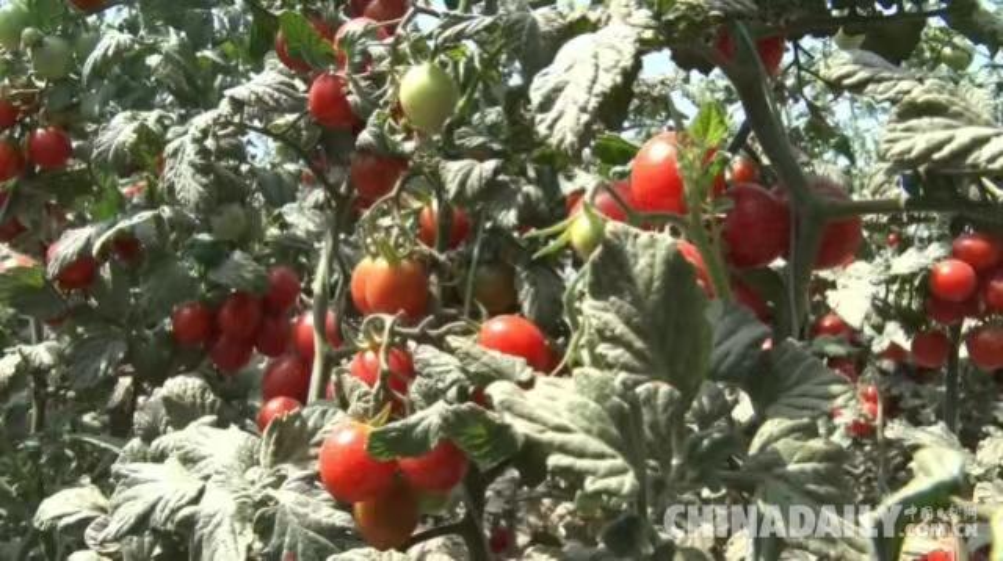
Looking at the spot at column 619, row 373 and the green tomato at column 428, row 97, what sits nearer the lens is the spot at column 619, row 373.
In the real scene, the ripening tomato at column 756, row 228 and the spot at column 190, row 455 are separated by 36.1 centimeters, point to point.
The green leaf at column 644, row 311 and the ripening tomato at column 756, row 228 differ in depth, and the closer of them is the green leaf.
